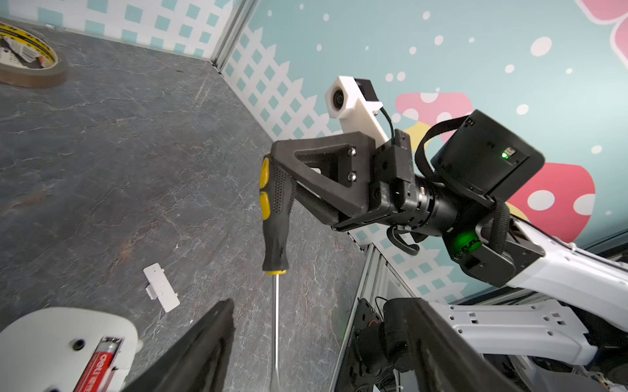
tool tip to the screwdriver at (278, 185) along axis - 8.0 centimeters
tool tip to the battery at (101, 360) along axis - 4.1 centimeters
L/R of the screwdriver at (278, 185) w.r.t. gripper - left
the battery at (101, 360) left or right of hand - left
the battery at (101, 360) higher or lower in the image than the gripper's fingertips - lower
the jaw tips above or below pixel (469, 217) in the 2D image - below
